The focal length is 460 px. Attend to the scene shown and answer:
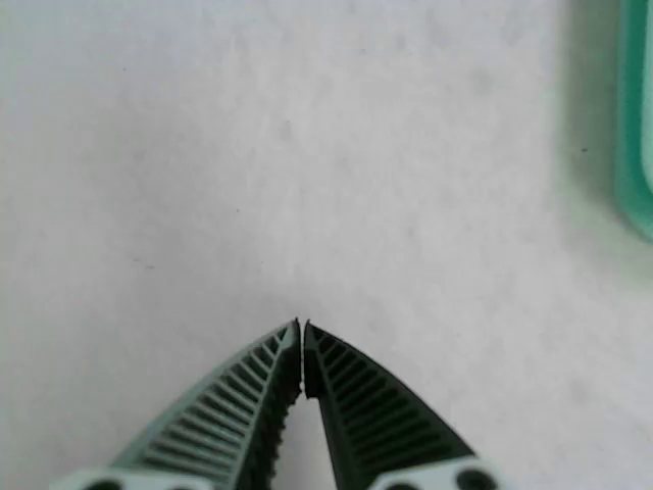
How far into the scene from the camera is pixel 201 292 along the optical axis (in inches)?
7.02

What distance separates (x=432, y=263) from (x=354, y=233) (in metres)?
0.030

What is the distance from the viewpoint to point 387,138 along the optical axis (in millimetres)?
175

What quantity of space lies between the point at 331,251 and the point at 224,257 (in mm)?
42

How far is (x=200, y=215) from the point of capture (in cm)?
18.3

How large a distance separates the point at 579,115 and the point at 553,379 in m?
0.092

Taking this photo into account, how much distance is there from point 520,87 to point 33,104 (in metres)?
0.204

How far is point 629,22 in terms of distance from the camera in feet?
0.518

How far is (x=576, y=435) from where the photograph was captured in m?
0.147

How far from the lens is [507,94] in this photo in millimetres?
169

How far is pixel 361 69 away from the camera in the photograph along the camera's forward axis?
0.181m

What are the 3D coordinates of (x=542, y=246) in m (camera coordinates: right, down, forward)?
(0.074, 0.000, 0.159)

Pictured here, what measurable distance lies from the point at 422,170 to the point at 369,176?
0.77 inches

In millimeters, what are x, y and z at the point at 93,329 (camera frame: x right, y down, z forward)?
(-93, 33, 183)

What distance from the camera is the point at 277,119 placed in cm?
18.4

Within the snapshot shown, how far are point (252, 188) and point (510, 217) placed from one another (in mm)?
97

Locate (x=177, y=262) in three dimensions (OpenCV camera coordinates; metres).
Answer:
(-0.060, 0.007, 0.182)

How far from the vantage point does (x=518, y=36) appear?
17.1cm
